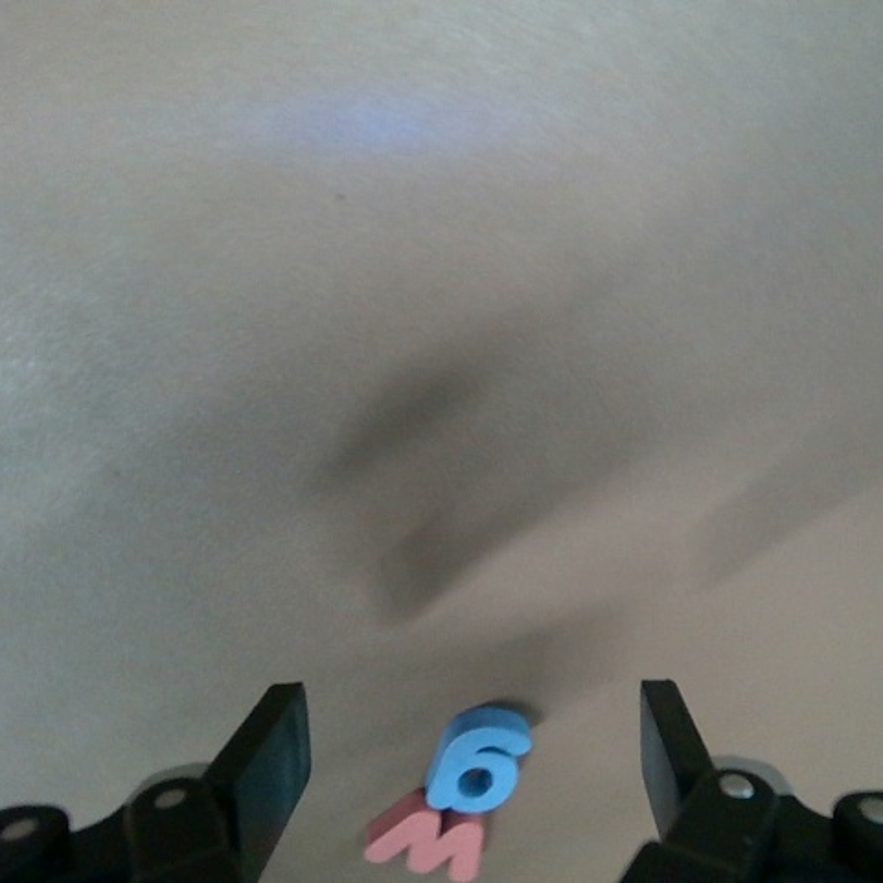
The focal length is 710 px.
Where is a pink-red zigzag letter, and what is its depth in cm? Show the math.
Pixel: (436, 837)
Opposite edges: (375, 820), (482, 846)
Size in pixels = sqrt((482 - 375)^2 + (846 - 820)^2) = 110 px
True size ≈ 3.3 cm
Depth = focal length * true size / size in pixels = 710 * 3.3 / 110 = 21.3 cm
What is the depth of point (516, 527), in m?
0.18
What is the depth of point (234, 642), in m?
0.18
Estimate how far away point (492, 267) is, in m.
0.15
